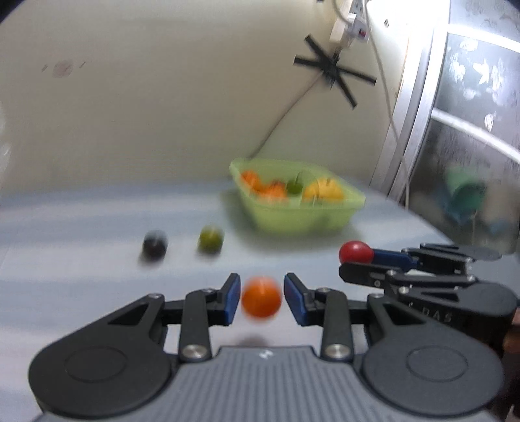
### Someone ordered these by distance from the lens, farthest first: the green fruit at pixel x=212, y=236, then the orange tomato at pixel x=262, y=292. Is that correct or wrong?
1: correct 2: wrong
1

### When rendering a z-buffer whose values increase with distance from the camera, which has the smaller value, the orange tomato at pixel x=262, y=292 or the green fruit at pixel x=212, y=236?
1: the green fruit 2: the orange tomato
2

